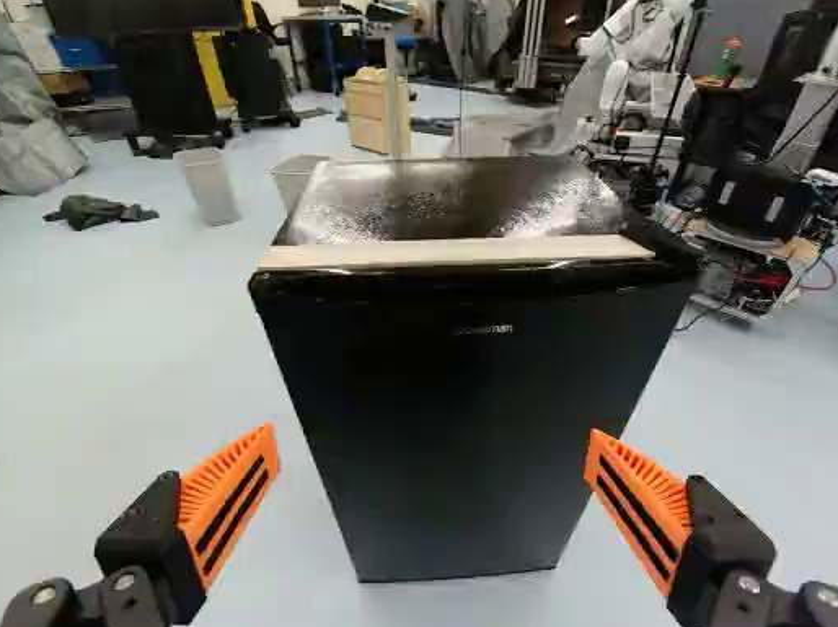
Input: The fridge @ x=462, y=419 — how wide is it in reality? (Unit: millimetres)
Output: 471mm
Input: What's the span of the fridge @ x=462, y=419 along its longest direction? (Unit: millimetres)
Output: 889mm
Input: how far between the pale strip @ x=455, y=251 and the fridge @ x=462, y=419
(Unit: millimetres)
Output: 232mm
Input: Which is farther away in this picture, the pale strip @ x=455, y=251 or the fridge @ x=462, y=419?
Output: The fridge
